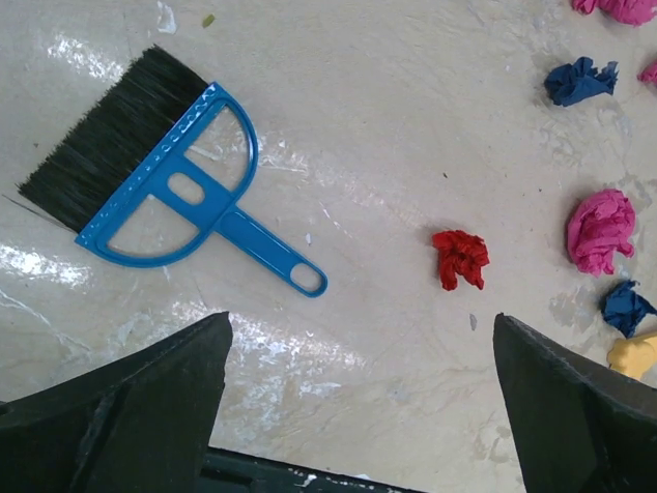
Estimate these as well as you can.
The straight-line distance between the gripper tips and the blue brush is 16.8 centimetres.
